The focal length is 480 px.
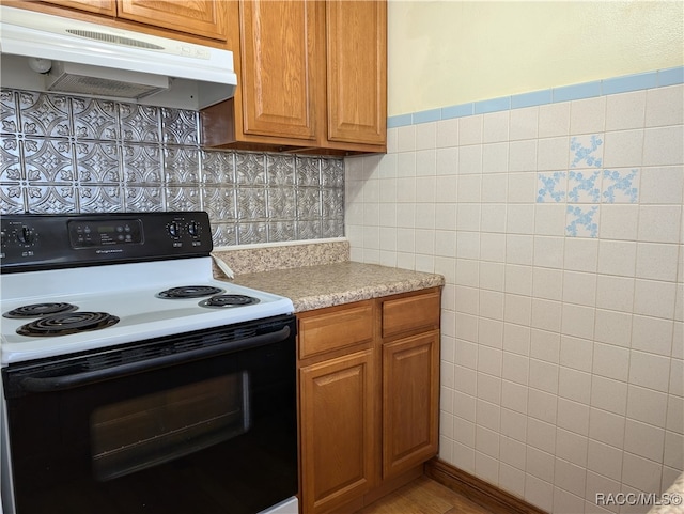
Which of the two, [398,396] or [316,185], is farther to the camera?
[316,185]

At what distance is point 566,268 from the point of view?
5.35 feet

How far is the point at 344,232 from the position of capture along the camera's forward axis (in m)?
2.45

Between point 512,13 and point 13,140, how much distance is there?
172 centimetres

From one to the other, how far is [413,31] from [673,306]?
1435 mm

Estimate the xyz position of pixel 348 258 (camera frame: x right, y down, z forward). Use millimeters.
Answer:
(35, 5, 2432)

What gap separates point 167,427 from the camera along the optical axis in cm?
126

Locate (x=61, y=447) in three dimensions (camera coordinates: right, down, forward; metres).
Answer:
(-0.63, 0.43, 1.09)

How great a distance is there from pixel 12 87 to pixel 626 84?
1.87 metres

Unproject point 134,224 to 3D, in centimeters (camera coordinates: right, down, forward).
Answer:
(-73, -11, 169)

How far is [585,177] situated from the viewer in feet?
5.13

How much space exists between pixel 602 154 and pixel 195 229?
1427mm

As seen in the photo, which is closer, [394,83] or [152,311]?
[152,311]

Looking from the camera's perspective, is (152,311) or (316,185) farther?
(316,185)

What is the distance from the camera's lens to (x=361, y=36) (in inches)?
80.3

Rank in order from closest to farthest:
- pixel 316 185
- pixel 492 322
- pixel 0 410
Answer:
pixel 0 410 < pixel 492 322 < pixel 316 185

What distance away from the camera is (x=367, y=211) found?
232cm

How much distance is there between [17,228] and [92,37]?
61 cm

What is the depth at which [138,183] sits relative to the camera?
1.76 metres

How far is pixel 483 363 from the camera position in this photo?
6.24 feet

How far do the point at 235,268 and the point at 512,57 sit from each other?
4.39ft

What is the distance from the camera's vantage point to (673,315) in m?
1.41

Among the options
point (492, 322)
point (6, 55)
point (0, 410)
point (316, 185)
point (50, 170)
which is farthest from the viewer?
point (316, 185)
